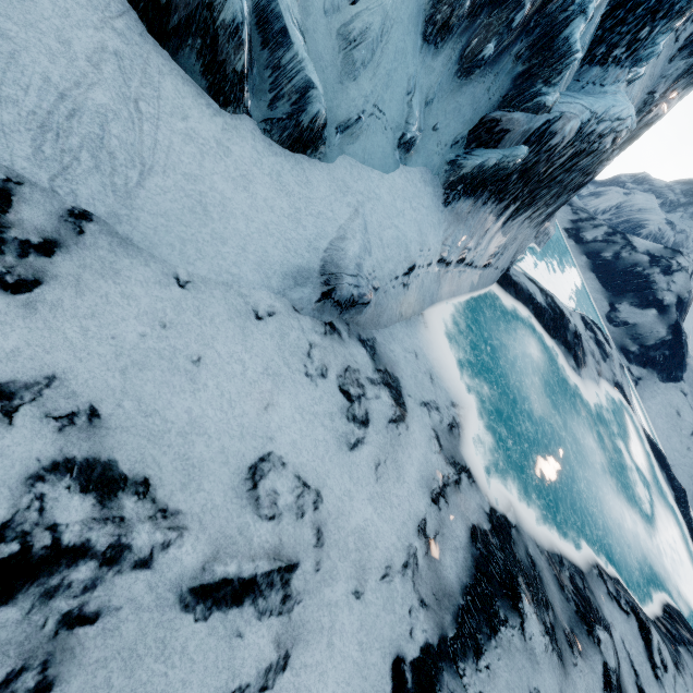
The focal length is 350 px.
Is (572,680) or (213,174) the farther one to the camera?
(572,680)

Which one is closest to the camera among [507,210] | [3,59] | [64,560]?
[64,560]

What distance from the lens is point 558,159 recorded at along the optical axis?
403 inches

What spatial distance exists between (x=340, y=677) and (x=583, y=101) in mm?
13758

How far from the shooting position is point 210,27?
15.8ft

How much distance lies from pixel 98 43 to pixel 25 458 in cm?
514

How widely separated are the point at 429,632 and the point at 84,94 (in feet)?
29.7

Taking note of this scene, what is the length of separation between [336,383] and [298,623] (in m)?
3.39

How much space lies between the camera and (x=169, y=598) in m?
3.60

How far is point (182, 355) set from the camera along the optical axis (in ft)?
15.4

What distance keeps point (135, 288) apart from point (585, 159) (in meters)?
12.5

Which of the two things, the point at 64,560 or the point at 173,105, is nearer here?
the point at 64,560

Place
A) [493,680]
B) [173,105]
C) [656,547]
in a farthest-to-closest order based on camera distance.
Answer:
[656,547] → [493,680] → [173,105]

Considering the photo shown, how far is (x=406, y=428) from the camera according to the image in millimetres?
7176

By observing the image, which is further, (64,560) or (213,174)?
(213,174)

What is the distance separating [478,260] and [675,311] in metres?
28.1

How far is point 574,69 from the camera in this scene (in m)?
9.83

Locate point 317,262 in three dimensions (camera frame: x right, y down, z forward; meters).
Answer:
(-0.55, -1.62, 6.66)

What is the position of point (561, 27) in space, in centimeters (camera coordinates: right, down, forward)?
(492, -730, 798)

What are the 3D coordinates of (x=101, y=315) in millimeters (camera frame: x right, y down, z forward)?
(-2933, -374, 4179)

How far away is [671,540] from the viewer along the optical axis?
1847cm

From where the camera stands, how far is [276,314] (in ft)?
19.4

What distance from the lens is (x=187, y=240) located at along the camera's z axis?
516 cm
